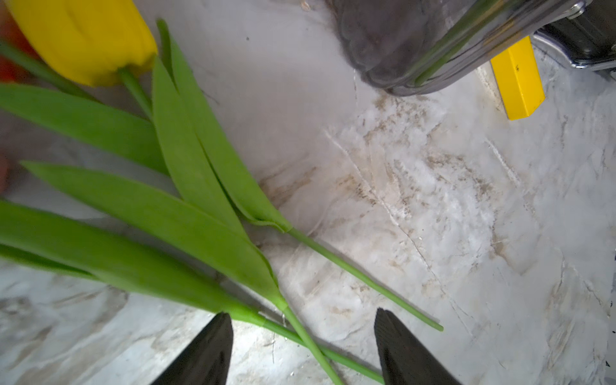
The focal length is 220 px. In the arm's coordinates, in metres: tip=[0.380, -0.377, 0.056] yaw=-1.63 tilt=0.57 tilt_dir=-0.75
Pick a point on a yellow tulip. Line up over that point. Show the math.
Yellow tulip: at (90, 38)
Where the gripper would land: (284, 292)
Gap right in the image ≈ -0.075 m
Gap up in the image ≈ 0.107 m
Image right, in the arm's axes = (cos(yaw), sin(yaw)) = (cos(-1.63), sin(-1.63)) = (-0.059, -0.998)
Image up, in the arm's axes = (-sin(yaw), cos(yaw)) = (0.998, -0.059)
Move = gap right × image right + gap up × image up = -0.075 × (-0.059, -0.998) + 0.107 × (0.998, -0.059) = (0.111, 0.069) m
Target = tip + move = (0.380, -0.377) + (0.111, 0.069) = (0.491, -0.308) m
Distance to move = √(0.111² + 0.069²) = 0.131 m
Lined up before moving (within 0.02 m)? 0.131 ≥ 0.02, so no
